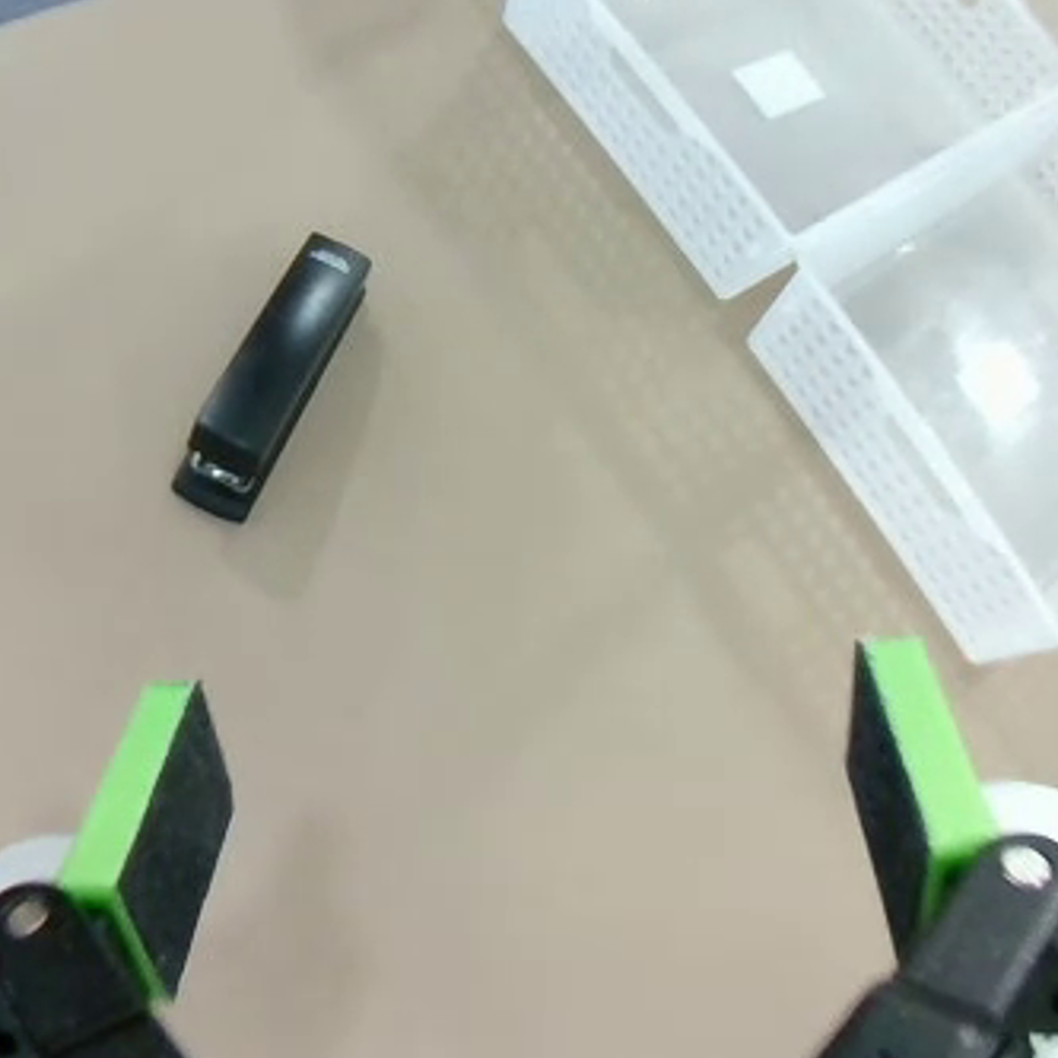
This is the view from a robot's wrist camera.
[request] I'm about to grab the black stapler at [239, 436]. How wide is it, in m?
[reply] It measures about 0.032 metres.
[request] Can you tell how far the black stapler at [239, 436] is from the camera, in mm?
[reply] Looks like 403 millimetres.
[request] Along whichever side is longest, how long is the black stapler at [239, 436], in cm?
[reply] It measures roughly 11.6 centimetres.
